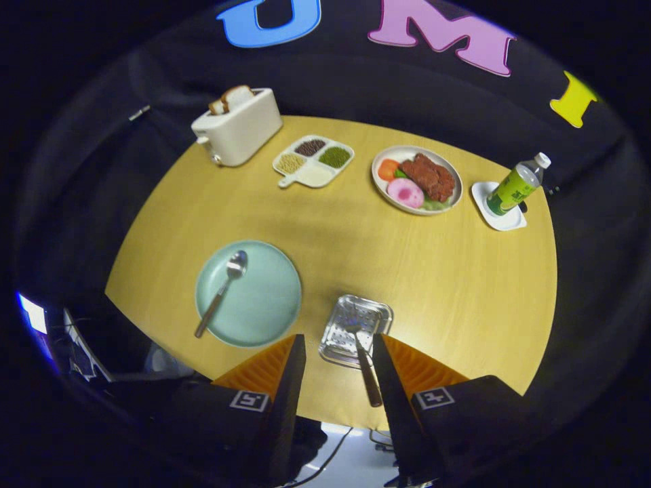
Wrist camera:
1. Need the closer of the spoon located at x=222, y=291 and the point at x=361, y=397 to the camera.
The point at x=361, y=397 is closer.
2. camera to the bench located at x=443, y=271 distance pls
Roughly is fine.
I'd estimate 14in.
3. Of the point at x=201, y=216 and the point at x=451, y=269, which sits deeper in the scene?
Looks like the point at x=201, y=216.
